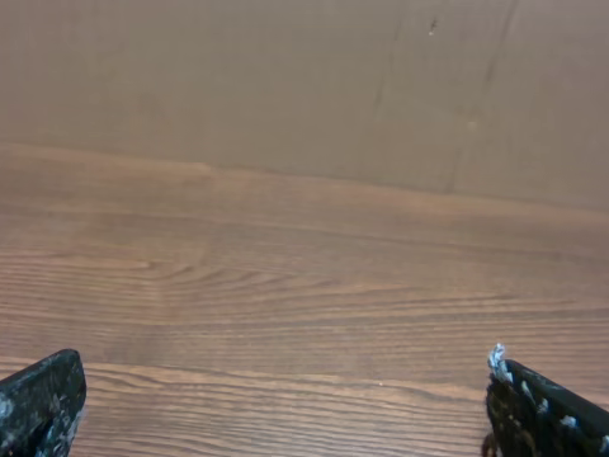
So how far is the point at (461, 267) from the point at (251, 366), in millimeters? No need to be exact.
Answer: 273 mm
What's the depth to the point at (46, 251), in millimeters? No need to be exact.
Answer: 374 mm
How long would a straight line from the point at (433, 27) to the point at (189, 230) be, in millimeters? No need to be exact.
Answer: 403 mm
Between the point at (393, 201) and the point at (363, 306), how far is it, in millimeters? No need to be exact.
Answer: 245 mm
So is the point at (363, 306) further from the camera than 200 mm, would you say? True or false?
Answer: true
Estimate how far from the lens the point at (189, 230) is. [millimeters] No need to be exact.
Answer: 443 mm
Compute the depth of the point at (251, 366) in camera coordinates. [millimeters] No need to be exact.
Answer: 300 mm
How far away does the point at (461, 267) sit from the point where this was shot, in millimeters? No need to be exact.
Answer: 462 mm
